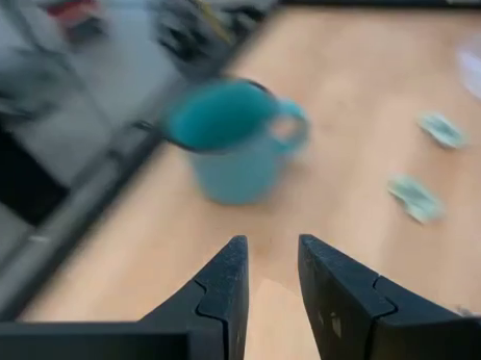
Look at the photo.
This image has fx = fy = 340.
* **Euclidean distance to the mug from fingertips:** 296 mm
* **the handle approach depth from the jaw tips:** 285 mm
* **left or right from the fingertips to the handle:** Right
